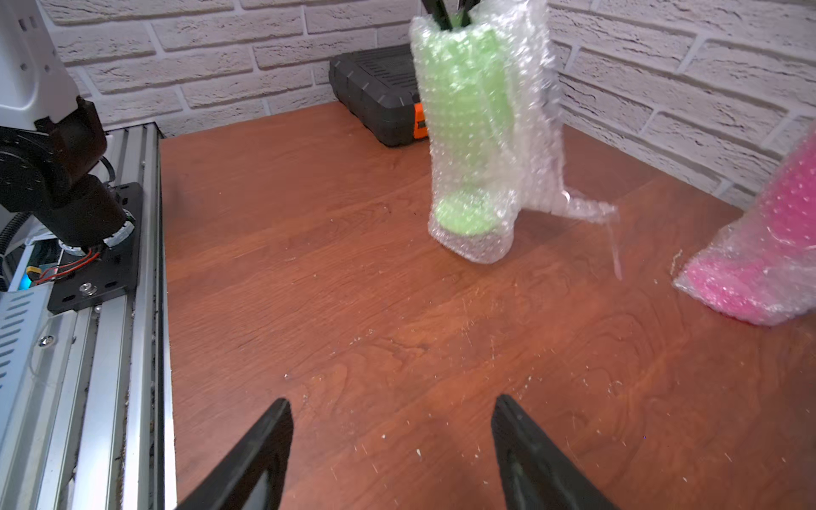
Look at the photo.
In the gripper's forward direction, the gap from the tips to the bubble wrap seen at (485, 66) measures 16 cm.
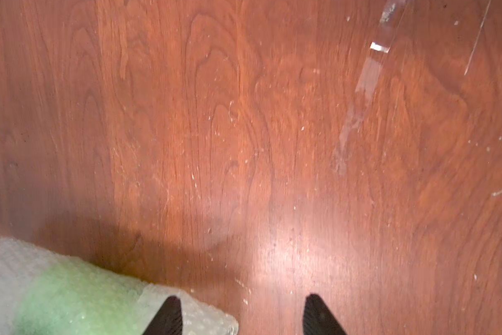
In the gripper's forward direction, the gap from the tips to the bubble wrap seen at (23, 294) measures 12 cm.
